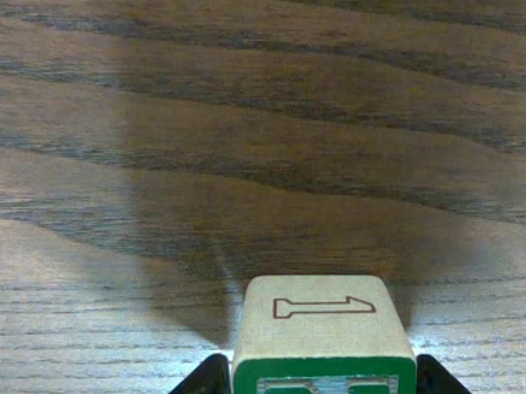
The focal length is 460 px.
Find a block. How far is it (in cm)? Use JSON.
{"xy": [322, 357], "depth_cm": 7.2}
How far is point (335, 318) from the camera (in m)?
0.083
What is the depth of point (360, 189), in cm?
9.5
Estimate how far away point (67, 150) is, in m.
0.090
